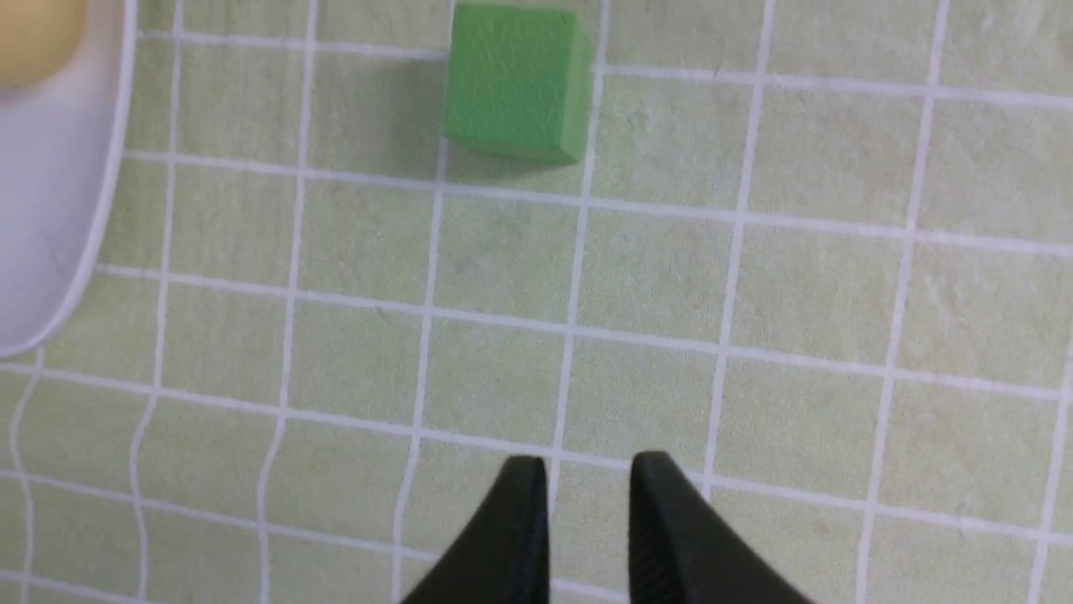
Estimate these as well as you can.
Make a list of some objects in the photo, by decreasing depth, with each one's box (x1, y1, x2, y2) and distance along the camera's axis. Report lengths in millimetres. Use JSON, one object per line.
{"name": "white plate", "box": [0, 0, 137, 358], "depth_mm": 271}
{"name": "green block", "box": [444, 4, 593, 164], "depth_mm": 207}

